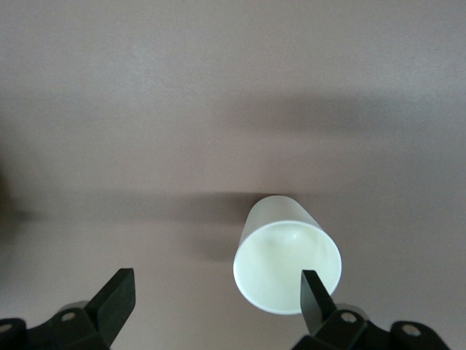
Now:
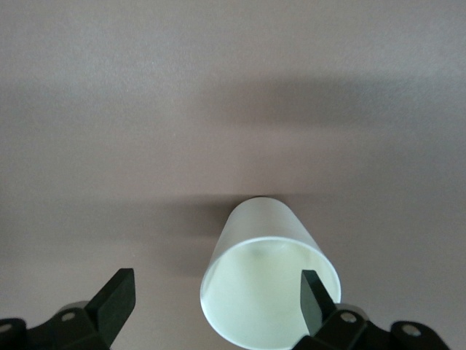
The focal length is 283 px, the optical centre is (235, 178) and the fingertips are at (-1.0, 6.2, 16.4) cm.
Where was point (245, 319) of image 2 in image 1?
[266, 291]
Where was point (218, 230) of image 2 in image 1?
[241, 222]
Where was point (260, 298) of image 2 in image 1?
[277, 276]
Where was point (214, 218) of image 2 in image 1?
[238, 211]
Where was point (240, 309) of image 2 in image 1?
[262, 283]
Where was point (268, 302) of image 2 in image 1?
[284, 280]
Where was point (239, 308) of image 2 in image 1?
[261, 282]
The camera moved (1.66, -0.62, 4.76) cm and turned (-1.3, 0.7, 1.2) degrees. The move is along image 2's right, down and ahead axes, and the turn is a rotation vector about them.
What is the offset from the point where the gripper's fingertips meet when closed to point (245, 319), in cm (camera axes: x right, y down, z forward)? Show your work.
In image 1: (266, 291)
Lens distortion: small
Without the rotation = (266, 291) rotated by (1.3, -0.7, -1.2) degrees = (265, 283)
Shift in y = 283 - 319 = -36 px
Pixels from centre = 283 - 178 = 105 px
Depth = (focal length · move down - pixels from centre · move ahead) / shift = (283 · (-0.62) - 105 · 4.76) / (-36) = (-175.46 - 499.8) / (-36) = -675.26 / (-36) = 18.8 cm
Right of the camera = (x - centre x) · depth / focal length = (245 - 235) · 18.8 / 283 = 0.7 cm
Down from the camera = (y - centre y) · depth / focal length = (319 - 178) · 18.8 / 283 = 9.4 cm
Offset = (right, down, depth) - fingertips = (0.7, 9.4, 18.8) - (-1.0, 6.2, 16.4) = (1.7, 3.2, 2.4) cm
Between the fingers? no
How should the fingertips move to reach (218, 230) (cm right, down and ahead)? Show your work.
In image 1: (241, 222)
Lens distortion: small
Without the rotation = (241, 222) rotated by (1.3, -0.7, -1.2) degrees = (238, 215)
Shift in x = 238 - 218 = 20 px
Pixels from centre = 238 - 235 = 3 px
Depth = (focal length · move right - pixels from centre · move ahead) / shift = (283 · 1.66 - 3 · 4.76) / 20 = (469.78 - 14.28) / 20 = 455.5 / 20 = 22.8 cm
Right of the camera = (x - centre x) · depth / focal length = (218 - 235) · 22.8 / 283 = -1.4 cm
Down from the camera = (y - centre y) · depth / focal length = (230 - 178) · 22.8 / 283 = 4.2 cm
Offset = (right, down, depth) - fingertips = (-1.4, 4.2, 22.8) - (-1.0, 6.2, 16.4) = (-0.4, -2.0, 6.4) cm
Between the fingers? no
